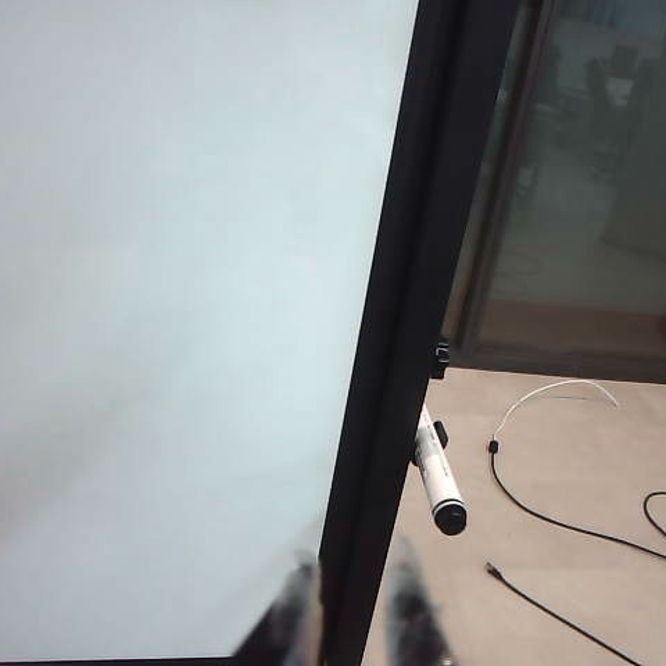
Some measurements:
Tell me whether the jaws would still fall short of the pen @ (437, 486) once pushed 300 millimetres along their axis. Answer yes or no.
No
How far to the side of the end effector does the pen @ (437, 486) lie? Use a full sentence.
Lining my fingers up with the pen @ (437, 486) takes a sideways move of 17 millimetres right.
